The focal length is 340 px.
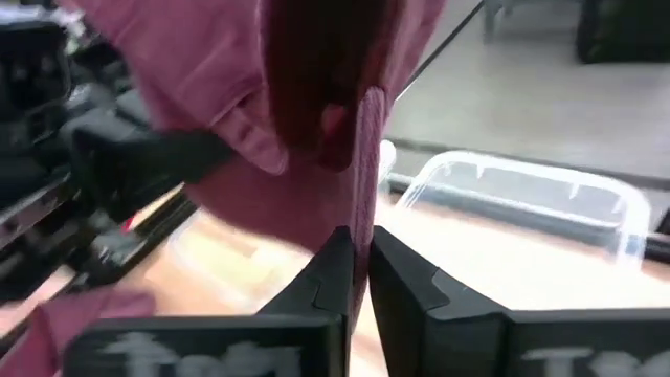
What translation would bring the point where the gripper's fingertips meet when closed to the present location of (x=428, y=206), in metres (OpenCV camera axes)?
(0.138, 0.013, 0.426)

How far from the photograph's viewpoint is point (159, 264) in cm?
59.9

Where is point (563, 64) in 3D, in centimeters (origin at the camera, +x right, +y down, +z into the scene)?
(160.7, -85.5, 236.0)

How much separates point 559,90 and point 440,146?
881 millimetres

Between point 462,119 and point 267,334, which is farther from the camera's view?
point 462,119

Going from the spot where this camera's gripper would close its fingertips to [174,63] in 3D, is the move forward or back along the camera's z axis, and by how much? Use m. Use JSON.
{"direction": "forward", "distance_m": 0.054}

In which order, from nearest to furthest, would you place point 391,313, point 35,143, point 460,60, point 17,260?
point 391,313 → point 17,260 → point 35,143 → point 460,60

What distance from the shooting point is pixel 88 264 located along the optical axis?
57.9cm

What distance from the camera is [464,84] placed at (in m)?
2.548

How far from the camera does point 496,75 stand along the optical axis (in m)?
2.498

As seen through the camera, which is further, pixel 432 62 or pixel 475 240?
pixel 432 62

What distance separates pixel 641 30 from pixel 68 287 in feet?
9.538

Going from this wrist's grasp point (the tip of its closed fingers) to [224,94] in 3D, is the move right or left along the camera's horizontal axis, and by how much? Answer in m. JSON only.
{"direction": "left", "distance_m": 0.065}

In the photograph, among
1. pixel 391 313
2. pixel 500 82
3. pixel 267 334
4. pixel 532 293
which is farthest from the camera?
pixel 500 82

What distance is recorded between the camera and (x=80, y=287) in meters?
0.585

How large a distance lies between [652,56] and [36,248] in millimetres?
2947

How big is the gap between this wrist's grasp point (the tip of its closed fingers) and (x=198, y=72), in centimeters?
12.1

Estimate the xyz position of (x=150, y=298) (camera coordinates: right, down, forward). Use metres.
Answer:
(-0.278, 0.170, 0.513)

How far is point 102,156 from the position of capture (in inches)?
6.69

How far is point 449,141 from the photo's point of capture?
6.881 feet

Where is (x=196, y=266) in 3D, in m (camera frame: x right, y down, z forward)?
(-0.231, 0.134, 0.572)

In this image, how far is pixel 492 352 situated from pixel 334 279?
0.035m

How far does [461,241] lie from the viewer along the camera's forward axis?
1.549 ft

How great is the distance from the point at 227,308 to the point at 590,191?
461mm

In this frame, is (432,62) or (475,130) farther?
(432,62)

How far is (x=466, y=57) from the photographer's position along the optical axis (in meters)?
2.860

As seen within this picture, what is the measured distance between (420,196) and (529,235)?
7.83 inches
